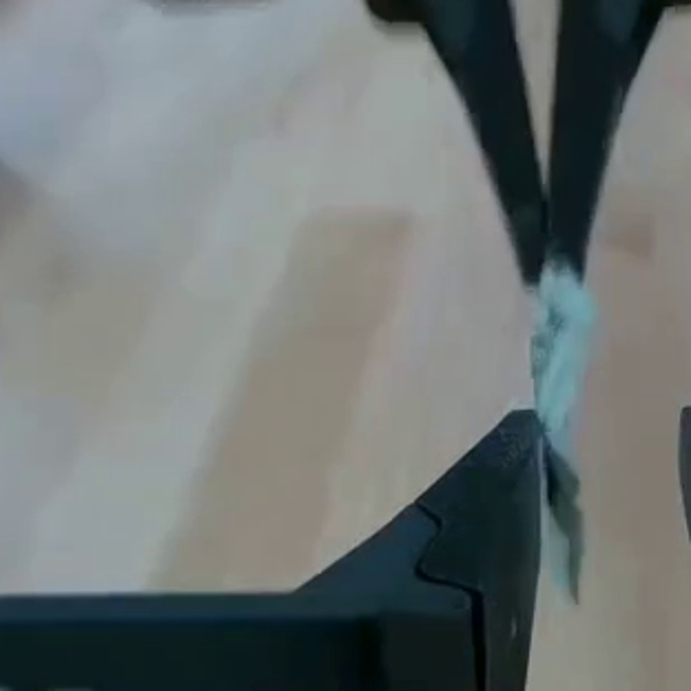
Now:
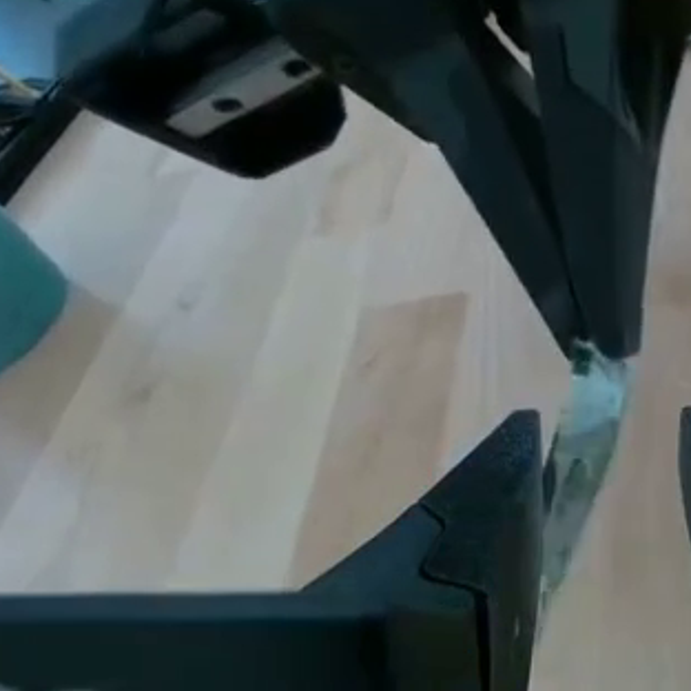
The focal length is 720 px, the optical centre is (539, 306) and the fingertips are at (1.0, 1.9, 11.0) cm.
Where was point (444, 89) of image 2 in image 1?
out of view
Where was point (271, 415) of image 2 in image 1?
[194, 312]
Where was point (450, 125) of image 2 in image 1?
[460, 12]
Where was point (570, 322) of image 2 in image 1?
[538, 237]
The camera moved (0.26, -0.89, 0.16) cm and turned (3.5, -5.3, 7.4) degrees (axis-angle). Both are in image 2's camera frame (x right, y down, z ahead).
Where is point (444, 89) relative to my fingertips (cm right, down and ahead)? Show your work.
Same point in image 1: out of view, so can't triangulate
Estimated depth ≈ 11.6 cm
Right of the camera = (x − centre x) × depth / focal length = (444 − 539) × 11.6 / 720 = -1.5 cm
Down from the camera = (y − centre y) × depth / focal length = (89 − 306) × 11.6 / 720 = -3.5 cm
From the fingertips = (right, down, depth) − fingertips = (-1.5, -3.5, 11.6) − (1.0, 1.9, 11.0) = (-2.5, -5.4, 0.6) cm
Would the fingertips close on that exact spot? no
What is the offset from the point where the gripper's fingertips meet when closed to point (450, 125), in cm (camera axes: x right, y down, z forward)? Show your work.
Same point in image 1: (460, 12)
Lens distortion: small
Without the rotation = (460, 12) rotated by (-3.5, 5.3, -7.4) degrees = (495, 72)
Parallax in y = 72 − 125 = -53 px
Pixels from centre = 72 − 306 = -234 px
Depth = (focal length × move down − pixels from centre × move ahead) / parallax = (720 × (-0.89) − (-234) × 0.16) / (-53) = (-640.8 − (-37.44)) / (-53) = -603.36 / (-53) = 11.4 cm
Right of the camera = (x − centre x) × depth / focal length = (450 − 539) × 11.4 / 720 = -1.4 cm
Down from the camera = (y − centre y) × depth / focal length = (125 − 306) × 11.4 / 720 = -2.9 cm
From the fingertips = (right, down, depth) − fingertips = (-1.4, -2.9, 11.4) − (1.0, 1.9, 11.0) = (-2.4, -4.8, 0.4) cm
Would the fingertips close on that exact spot? no
